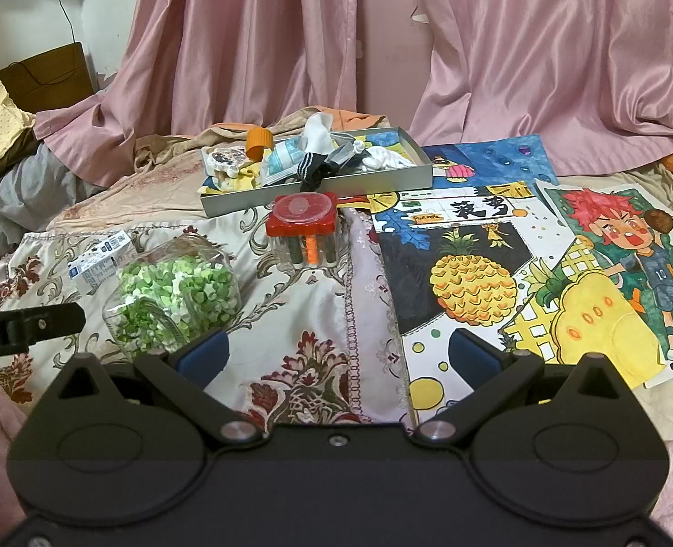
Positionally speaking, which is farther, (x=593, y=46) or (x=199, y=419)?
(x=593, y=46)

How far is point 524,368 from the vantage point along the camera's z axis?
8.0cm

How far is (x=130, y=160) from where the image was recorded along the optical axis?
0.770m

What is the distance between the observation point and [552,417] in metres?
0.056

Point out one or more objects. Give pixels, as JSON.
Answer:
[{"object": "red lid", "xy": [303, 212]}, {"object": "pineapple", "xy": [474, 286]}, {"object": "shallow grey tray", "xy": [325, 189]}, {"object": "pink curtains", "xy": [524, 69]}, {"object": "orange cap", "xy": [258, 142]}]

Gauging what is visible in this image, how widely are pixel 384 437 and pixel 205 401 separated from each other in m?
0.039

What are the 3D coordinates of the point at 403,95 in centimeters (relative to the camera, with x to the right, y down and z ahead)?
(17.5, -47.8, 82.1)

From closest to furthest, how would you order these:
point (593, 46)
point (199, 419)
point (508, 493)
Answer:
1. point (508, 493)
2. point (199, 419)
3. point (593, 46)

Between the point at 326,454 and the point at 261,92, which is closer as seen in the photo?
the point at 326,454

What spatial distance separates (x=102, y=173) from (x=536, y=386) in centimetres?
96.7

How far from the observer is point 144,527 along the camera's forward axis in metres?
0.035

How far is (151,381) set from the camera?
0.243 feet

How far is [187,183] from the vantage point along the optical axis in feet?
2.243

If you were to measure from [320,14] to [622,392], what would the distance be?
93.7 cm

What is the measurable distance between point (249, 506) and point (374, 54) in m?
0.976

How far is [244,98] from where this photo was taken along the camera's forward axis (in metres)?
0.803

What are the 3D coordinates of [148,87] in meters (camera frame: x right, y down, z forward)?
(-0.500, -0.490, 0.714)

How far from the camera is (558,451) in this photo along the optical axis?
1.85 inches
